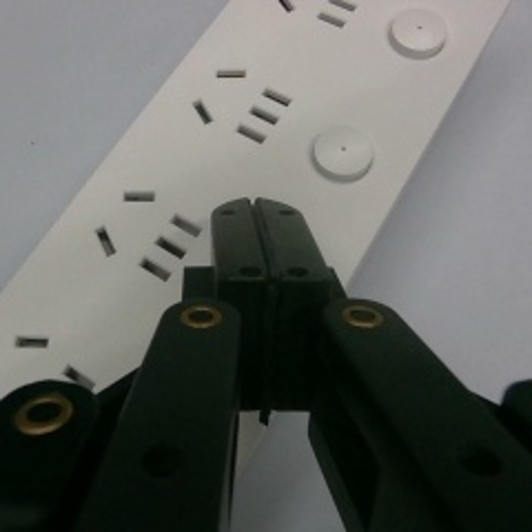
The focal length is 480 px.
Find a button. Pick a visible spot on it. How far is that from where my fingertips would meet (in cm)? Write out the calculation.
Where the fingertips would meet: pixel (262, 274), depth ≈ 11.2 cm
Button: pixel (342, 151), depth ≈ 11.7 cm
Forward = object depth − fingertip depth = 11.7 − 11.2 = 0.5 cm
Right of the fingertips ≈ 2.0 cm
Down from the fingertips ≈ -3.0 cm
Distance = √(forward² + right² + down²) = √(0.5² + 2.0² + (-3.0)²) = 3.6 cm
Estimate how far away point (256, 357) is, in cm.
8.4
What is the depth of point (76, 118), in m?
0.16
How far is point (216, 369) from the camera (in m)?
0.07
